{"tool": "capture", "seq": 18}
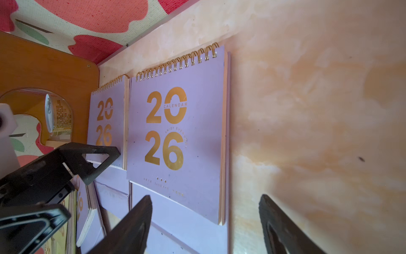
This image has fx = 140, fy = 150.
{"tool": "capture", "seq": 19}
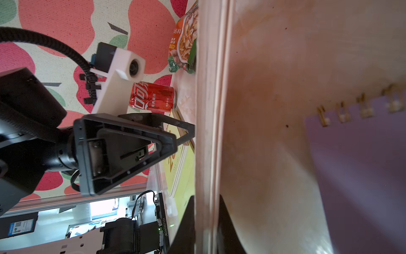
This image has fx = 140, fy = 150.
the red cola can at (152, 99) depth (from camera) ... 34.0 centimeters
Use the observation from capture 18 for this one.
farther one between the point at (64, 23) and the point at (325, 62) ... the point at (64, 23)
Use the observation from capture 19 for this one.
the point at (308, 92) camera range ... 10.1 centimeters
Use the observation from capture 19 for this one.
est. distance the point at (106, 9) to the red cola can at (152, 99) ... 23.4 centimeters
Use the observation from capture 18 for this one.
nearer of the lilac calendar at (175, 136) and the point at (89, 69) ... the lilac calendar at (175, 136)
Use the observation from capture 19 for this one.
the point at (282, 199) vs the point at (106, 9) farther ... the point at (106, 9)
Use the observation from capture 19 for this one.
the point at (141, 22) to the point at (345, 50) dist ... 44.6 centimeters
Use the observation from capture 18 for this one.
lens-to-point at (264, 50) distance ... 11.6 centimeters
